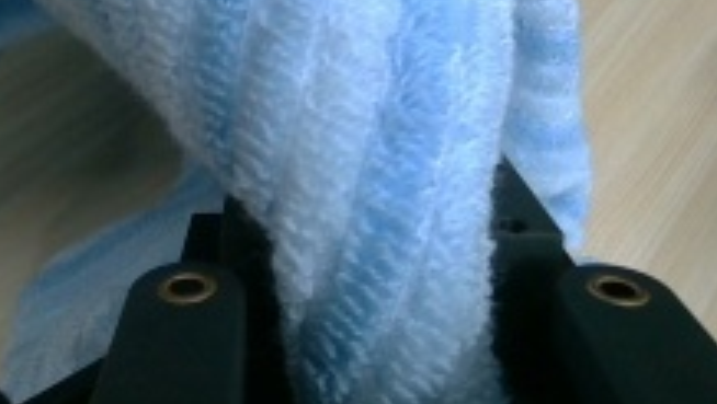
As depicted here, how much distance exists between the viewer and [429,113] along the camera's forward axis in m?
0.076

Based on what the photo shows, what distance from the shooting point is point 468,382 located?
0.077 m

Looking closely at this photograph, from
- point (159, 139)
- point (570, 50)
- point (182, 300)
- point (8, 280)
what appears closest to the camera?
point (182, 300)

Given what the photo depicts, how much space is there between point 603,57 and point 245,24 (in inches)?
10.09

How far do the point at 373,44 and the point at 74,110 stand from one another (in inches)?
6.09

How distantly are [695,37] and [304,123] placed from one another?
30.7cm

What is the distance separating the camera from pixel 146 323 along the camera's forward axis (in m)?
0.068

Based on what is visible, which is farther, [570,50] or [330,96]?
[570,50]

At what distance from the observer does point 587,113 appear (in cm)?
28.8

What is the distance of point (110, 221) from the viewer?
7.86 inches

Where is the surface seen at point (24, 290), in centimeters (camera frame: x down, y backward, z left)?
(2.4, -18.5, 8.9)

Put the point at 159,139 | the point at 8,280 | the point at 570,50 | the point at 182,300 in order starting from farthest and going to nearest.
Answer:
1. the point at 159,139
2. the point at 8,280
3. the point at 570,50
4. the point at 182,300

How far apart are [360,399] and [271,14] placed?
0.042 metres

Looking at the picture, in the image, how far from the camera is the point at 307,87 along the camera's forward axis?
2.95 inches

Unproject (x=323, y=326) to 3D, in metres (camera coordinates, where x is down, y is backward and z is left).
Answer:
(0.013, -0.076, 0.004)

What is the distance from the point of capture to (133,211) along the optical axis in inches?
7.99

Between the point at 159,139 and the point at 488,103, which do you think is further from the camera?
the point at 159,139

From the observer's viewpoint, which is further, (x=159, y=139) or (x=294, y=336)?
(x=159, y=139)

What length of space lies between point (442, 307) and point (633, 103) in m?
0.252

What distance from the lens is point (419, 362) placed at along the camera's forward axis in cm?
7.5

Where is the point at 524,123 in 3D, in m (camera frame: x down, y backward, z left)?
(-0.013, -0.120, -0.027)

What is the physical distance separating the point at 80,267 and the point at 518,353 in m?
0.134

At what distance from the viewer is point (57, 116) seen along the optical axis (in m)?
0.201
